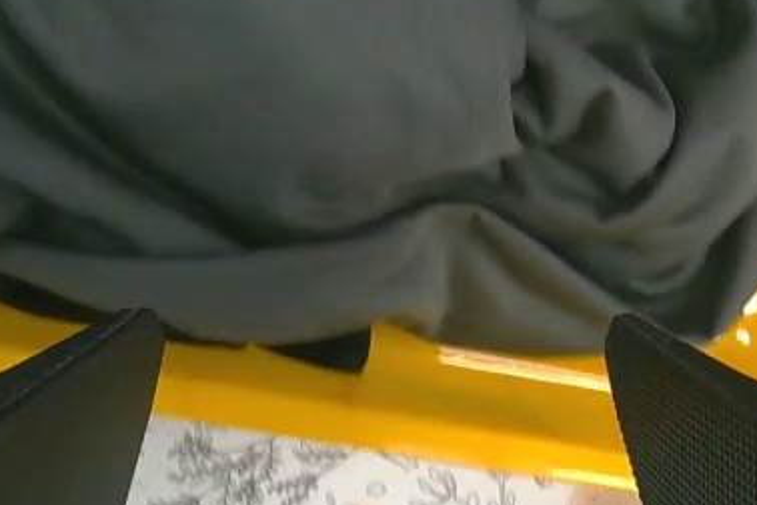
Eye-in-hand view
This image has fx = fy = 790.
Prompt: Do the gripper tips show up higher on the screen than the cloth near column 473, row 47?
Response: No

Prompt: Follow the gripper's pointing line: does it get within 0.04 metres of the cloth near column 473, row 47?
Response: Yes

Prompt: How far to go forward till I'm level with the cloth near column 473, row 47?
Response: 0.07 metres

